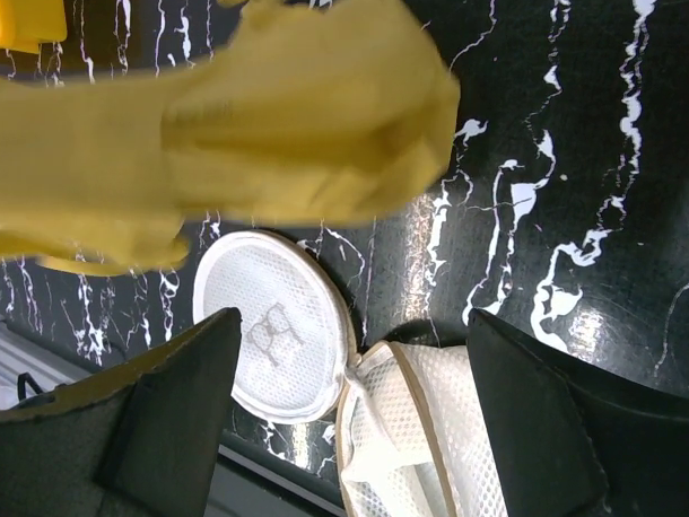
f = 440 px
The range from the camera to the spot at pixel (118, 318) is 47.2 centimeters.
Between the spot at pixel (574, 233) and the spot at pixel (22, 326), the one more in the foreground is the spot at pixel (574, 233).
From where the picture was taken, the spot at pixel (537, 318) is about 25.1 centimeters away.
